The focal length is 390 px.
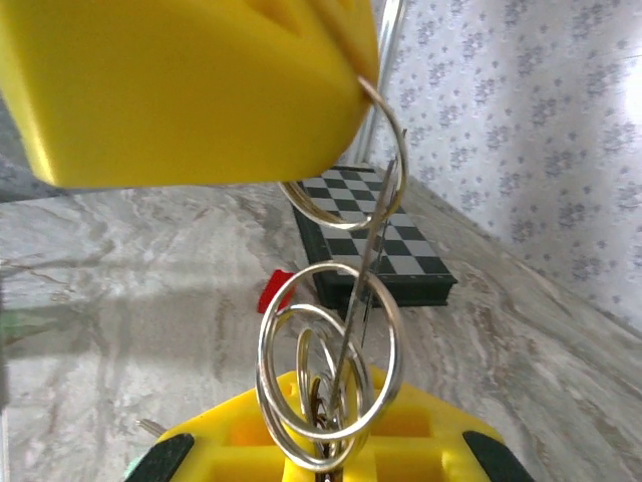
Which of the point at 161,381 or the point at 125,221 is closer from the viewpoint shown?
the point at 161,381

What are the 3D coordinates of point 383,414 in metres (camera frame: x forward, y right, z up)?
(0.069, 0.011, -0.030)

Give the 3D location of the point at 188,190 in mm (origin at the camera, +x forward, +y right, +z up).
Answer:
(682, -234, 89)

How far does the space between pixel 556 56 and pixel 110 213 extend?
0.723m

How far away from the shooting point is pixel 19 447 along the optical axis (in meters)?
0.300

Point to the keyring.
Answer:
(336, 402)

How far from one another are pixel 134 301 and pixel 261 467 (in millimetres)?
436

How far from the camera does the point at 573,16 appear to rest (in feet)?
1.887

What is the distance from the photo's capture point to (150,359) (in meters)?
0.384

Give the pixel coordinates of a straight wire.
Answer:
[366, 251]

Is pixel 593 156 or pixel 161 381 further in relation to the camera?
pixel 593 156

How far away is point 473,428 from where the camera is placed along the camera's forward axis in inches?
2.56

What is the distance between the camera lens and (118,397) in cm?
34.6

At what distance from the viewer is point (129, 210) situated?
1.959 feet

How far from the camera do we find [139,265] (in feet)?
1.632

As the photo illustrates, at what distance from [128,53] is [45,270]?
529mm

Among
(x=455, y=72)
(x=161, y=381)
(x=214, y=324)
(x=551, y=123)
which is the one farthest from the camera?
(x=455, y=72)

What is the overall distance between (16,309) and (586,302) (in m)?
0.782

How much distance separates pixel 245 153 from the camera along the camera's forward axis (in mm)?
46
